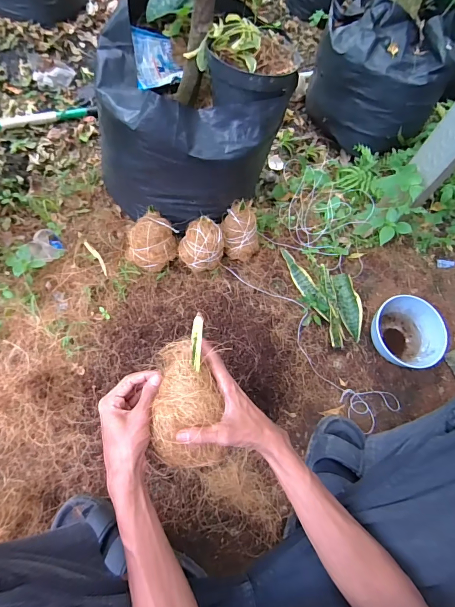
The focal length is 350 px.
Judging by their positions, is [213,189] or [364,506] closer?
[364,506]

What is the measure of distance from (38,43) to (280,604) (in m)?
1.322

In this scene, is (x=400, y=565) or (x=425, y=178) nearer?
(x=400, y=565)

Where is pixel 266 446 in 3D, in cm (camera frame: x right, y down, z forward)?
(4.5, 16.8, 41.1)

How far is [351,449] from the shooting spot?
627mm

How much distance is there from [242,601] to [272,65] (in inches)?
29.79

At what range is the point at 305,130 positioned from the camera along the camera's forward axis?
100.2cm

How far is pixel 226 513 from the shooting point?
0.605 meters

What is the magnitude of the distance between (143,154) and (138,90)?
12.7 centimetres

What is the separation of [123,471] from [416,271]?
0.780m

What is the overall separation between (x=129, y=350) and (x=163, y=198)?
11.75 inches

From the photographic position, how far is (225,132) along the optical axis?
0.591m

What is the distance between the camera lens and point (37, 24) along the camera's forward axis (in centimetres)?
96.2

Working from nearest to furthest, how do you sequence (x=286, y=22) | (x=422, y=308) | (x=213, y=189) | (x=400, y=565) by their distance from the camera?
(x=400, y=565)
(x=213, y=189)
(x=422, y=308)
(x=286, y=22)

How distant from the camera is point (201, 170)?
0.610m

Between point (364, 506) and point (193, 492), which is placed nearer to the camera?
point (364, 506)

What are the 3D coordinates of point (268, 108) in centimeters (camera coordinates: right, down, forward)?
(6.6, -31.5, 58.1)

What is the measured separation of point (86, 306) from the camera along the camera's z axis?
0.685 meters

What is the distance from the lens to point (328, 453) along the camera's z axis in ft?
2.037

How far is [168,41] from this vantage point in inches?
26.82

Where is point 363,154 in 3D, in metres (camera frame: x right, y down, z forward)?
(0.328, -0.359, 0.866)

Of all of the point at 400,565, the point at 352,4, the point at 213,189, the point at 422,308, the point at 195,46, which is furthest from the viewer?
the point at 352,4

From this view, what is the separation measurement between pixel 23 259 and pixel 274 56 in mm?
566
